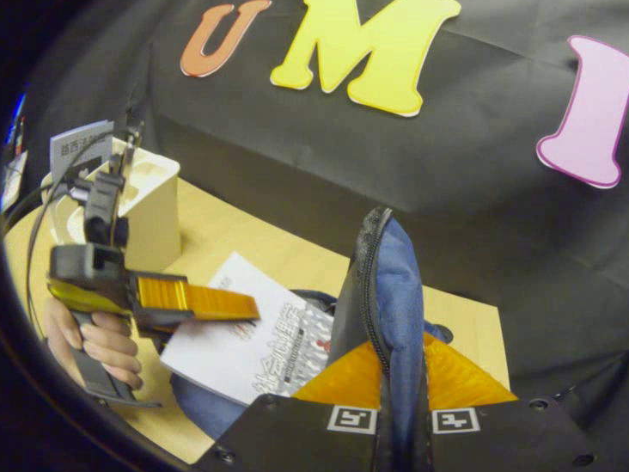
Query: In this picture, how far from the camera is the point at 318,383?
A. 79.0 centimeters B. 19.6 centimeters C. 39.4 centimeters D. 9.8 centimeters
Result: D
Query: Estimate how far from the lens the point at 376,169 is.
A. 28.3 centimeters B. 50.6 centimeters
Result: B
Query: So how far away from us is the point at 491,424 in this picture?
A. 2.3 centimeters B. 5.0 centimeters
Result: B
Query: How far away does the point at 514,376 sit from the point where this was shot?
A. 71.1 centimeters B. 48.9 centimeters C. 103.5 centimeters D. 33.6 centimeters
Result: B
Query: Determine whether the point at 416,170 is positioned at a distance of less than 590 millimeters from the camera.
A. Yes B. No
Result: A
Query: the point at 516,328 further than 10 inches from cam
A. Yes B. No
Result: A
